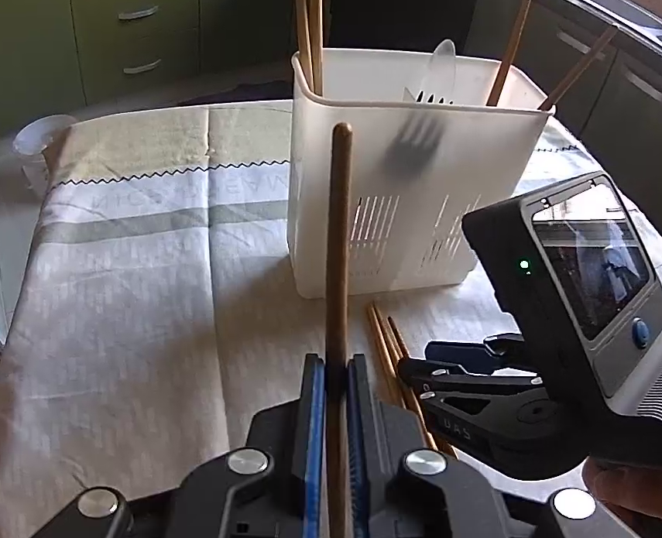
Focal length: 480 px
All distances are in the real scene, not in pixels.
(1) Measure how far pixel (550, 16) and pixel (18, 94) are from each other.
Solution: 165.8cm
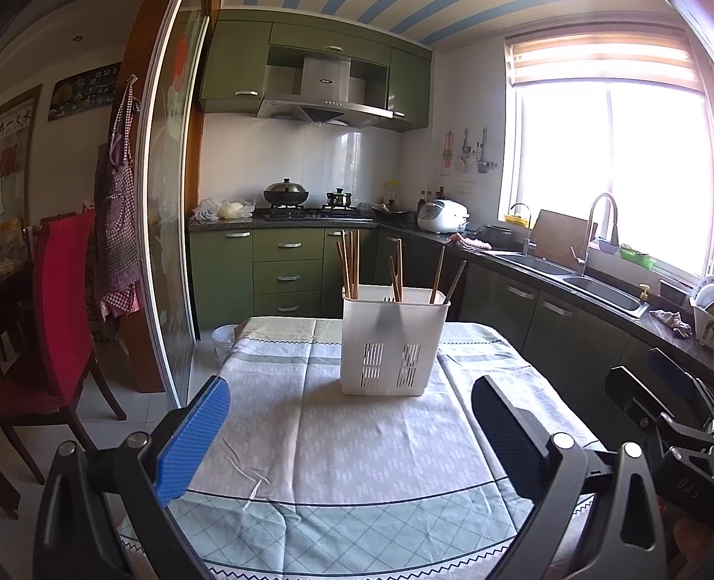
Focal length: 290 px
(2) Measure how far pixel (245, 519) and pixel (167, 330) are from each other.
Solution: 101.4cm
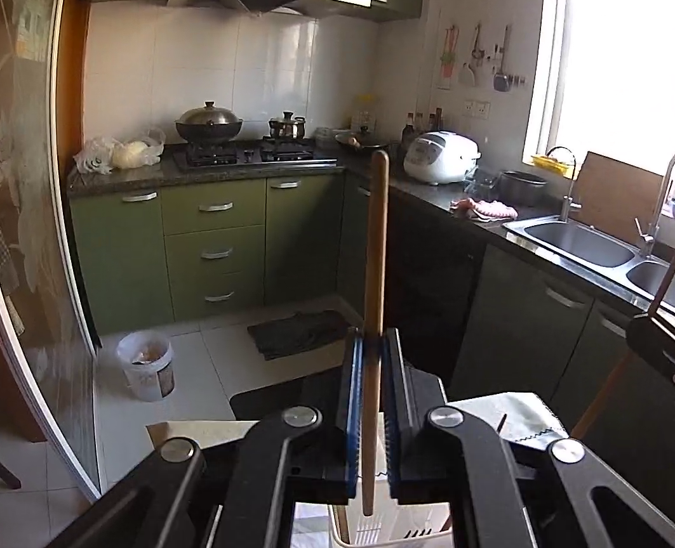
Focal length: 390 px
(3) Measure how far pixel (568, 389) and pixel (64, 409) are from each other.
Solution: 143.6cm
